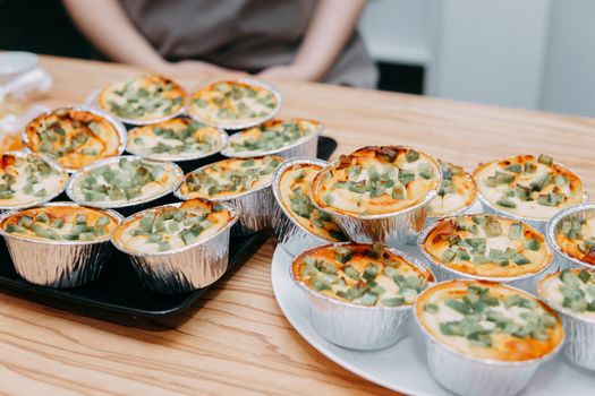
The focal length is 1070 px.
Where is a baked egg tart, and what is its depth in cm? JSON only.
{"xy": [75, 136], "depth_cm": 86.3}
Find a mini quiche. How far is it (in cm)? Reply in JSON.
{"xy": [489, 320], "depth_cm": 63.7}
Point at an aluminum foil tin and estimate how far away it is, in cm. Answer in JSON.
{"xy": [357, 318], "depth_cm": 64.7}
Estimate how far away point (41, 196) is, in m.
0.78
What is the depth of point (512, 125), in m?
0.93
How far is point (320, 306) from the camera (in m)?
0.66
